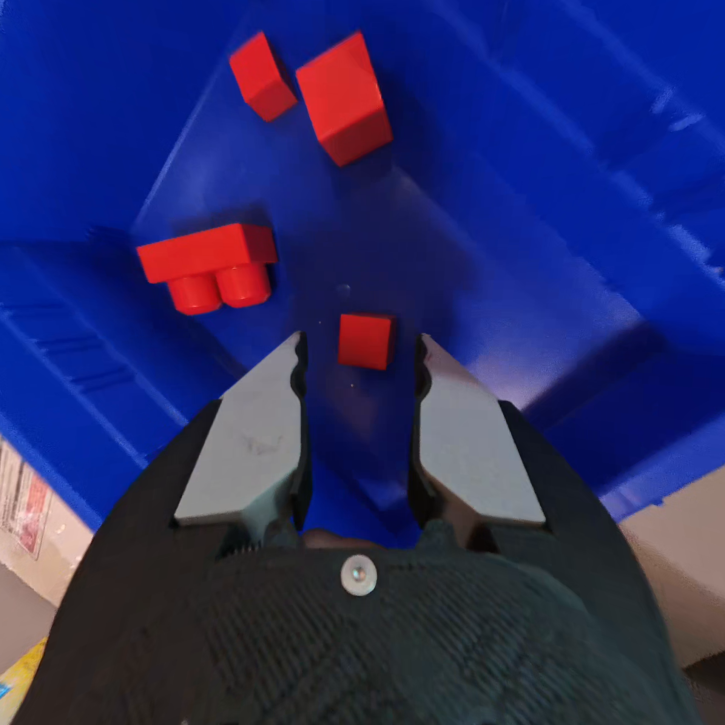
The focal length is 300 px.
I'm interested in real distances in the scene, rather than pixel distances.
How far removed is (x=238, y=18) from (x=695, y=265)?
9.00 inches

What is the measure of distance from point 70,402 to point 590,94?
0.212 meters

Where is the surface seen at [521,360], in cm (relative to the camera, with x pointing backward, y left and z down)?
(-15.9, -8.3, -0.1)

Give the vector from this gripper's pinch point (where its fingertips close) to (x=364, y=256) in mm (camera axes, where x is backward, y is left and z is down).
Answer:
(-13, -2, -44)

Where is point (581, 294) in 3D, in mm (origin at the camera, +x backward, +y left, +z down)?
(-146, -105, -32)

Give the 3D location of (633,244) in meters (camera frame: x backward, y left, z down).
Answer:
(-0.111, -0.099, -0.043)

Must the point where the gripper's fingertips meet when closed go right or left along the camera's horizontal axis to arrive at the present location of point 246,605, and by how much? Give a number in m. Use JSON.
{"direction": "left", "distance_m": 0.017}

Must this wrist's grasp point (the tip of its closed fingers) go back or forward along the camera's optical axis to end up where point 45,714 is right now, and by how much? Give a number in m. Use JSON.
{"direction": "back", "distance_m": 0.113}

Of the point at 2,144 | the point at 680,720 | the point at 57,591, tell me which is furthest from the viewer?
the point at 57,591

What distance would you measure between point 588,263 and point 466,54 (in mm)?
99

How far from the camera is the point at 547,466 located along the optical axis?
72 mm

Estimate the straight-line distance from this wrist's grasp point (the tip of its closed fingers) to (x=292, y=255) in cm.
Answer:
6.6

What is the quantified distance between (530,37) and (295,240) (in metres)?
0.125

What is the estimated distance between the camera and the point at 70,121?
5.45 inches

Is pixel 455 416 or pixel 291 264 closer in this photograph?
pixel 455 416

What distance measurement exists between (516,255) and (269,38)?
0.167 meters

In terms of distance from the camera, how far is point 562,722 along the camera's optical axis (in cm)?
3.7

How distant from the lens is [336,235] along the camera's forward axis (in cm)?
16.7

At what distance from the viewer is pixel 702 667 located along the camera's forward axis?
0.176m

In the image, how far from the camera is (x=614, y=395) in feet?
0.477

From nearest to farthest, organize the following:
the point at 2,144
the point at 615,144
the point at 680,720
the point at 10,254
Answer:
the point at 680,720
the point at 615,144
the point at 2,144
the point at 10,254

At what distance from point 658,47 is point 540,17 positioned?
1.17 inches

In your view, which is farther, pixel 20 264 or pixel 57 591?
pixel 57 591

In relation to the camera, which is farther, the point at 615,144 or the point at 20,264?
the point at 20,264

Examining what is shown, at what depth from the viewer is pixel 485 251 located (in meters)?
0.152

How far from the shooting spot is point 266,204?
173 mm

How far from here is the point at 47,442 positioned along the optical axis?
11.6 cm
